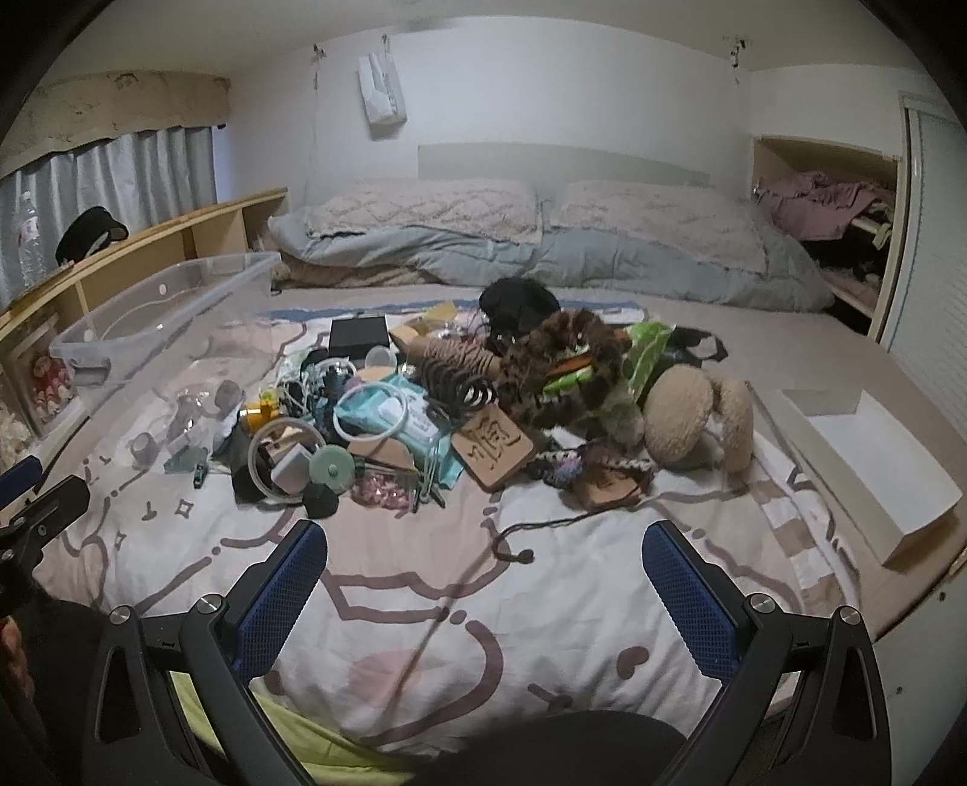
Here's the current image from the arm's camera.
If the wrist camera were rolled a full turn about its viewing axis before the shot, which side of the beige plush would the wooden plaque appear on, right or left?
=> left
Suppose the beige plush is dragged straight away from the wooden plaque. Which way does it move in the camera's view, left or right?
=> right
